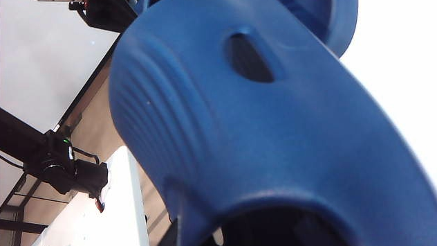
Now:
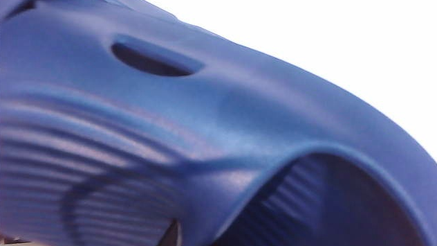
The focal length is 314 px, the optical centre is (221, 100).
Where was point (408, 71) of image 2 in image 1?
out of view
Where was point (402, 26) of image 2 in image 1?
out of view
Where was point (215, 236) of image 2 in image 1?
on the gripper
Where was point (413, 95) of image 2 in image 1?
out of view
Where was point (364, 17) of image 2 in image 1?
out of view
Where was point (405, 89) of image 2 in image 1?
out of view
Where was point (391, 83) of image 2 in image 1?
out of view
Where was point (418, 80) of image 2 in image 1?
out of view
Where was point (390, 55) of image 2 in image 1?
out of view
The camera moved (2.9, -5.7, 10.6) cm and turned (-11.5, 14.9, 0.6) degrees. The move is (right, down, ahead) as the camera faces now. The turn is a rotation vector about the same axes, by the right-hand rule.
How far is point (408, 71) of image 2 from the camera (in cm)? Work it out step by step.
In image 1: out of view, so can't triangulate
Depth ~ 18.1 cm
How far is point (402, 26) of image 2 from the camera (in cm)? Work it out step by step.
In image 1: out of view, so can't triangulate
Depth ~ 18.8 cm
